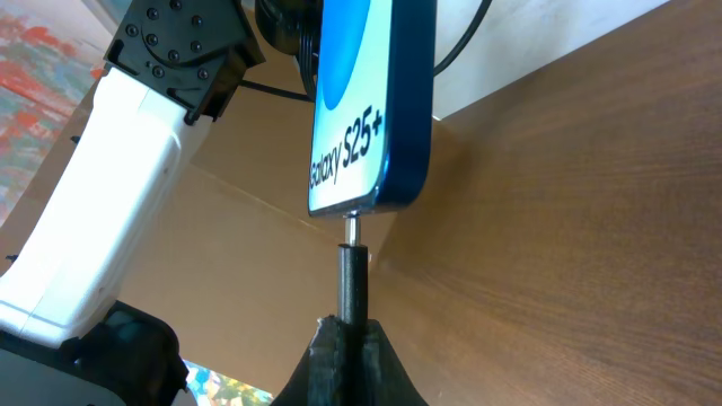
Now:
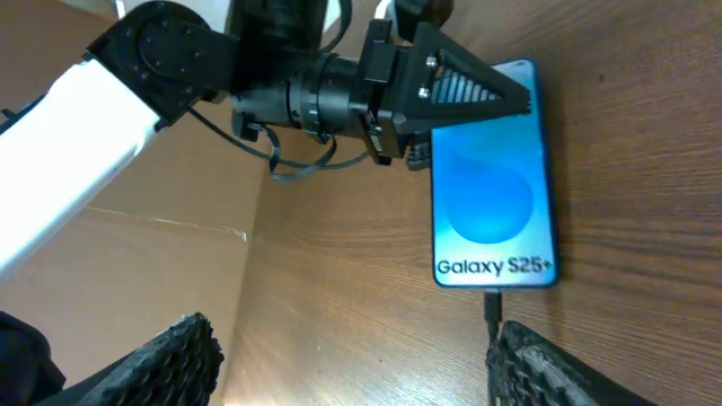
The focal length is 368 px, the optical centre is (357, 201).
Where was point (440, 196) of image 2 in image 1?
moved
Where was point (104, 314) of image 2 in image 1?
[240, 289]
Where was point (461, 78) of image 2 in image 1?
out of view
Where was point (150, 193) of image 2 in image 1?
[303, 197]
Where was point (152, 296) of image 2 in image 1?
[280, 286]
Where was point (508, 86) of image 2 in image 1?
moved
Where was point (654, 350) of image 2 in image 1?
out of view
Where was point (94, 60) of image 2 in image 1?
moved
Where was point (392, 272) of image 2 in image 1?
[554, 351]
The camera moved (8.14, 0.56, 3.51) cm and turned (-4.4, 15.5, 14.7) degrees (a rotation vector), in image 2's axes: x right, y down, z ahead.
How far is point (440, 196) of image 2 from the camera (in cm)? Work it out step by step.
In image 1: it moved, so can't triangulate
Depth by eye ≈ 26.2 cm
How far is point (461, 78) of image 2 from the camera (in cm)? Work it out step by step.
In image 1: out of view, so can't triangulate
Depth by eye ≈ 22.8 cm
